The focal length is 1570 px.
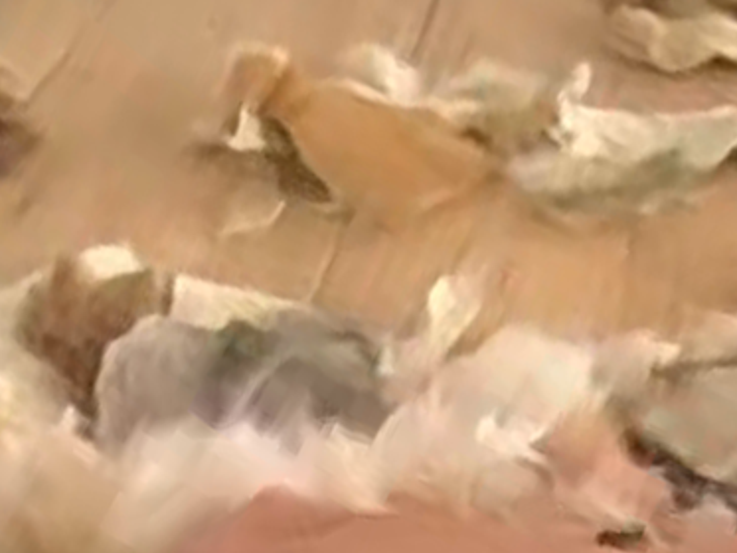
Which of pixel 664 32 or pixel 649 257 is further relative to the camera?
pixel 664 32

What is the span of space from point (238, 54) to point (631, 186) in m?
0.22

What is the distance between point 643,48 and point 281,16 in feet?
0.80

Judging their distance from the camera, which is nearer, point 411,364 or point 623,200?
point 411,364

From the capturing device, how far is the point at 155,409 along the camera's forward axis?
2.038ft

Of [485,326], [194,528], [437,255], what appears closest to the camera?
[194,528]

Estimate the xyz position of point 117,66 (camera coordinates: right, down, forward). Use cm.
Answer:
(-14.7, -12.3, 91.3)

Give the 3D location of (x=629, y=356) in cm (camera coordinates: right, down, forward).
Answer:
(10.5, 3.2, 64.9)

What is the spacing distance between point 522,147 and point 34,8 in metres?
0.36

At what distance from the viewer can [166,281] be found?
69.2 centimetres

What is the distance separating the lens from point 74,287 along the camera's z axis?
2.280 ft

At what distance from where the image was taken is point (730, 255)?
738mm

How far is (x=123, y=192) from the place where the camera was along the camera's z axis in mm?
821

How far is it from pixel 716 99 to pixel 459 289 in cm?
23.7

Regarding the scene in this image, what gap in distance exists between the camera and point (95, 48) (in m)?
0.92

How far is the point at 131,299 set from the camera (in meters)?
0.69

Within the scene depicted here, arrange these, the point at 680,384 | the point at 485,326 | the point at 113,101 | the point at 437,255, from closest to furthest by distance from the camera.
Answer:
the point at 680,384
the point at 485,326
the point at 437,255
the point at 113,101

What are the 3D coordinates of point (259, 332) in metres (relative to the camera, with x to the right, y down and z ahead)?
(-0.046, 0.024, 0.663)

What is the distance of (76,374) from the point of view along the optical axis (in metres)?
0.66

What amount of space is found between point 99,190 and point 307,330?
21.2cm

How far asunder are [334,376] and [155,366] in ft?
0.24

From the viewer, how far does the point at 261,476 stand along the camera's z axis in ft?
1.35
